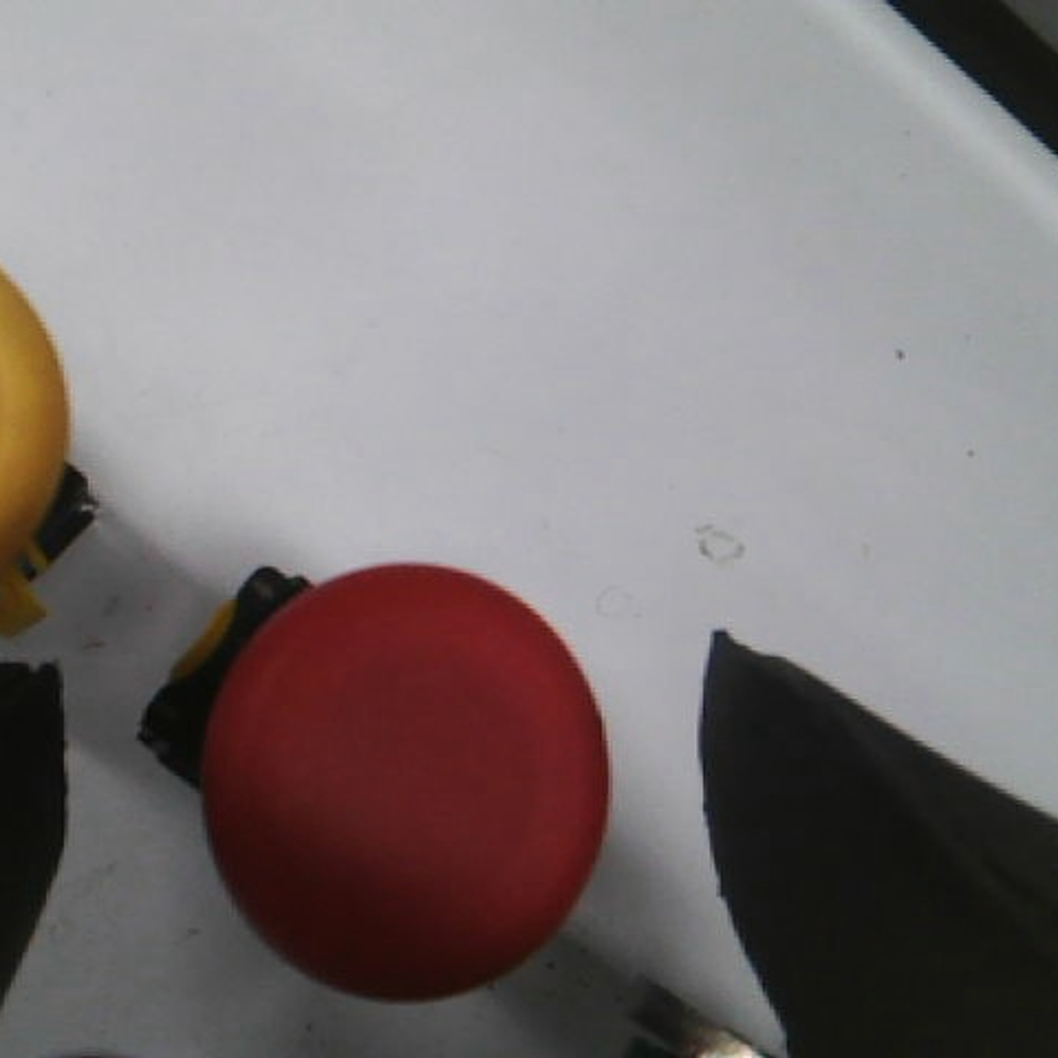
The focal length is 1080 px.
Q: How wide does the round red mushroom-cap button at (402, 776) measure (millimeters)?
A: 38 mm
Q: Which of the two, the white bench at (558, 267) or the round red mushroom-cap button at (402, 776), is further from the camera?
A: The white bench
Q: Distance from the round red mushroom-cap button at (402, 776) to the white bench at (558, 267) (millimeters)?
A: 121 mm
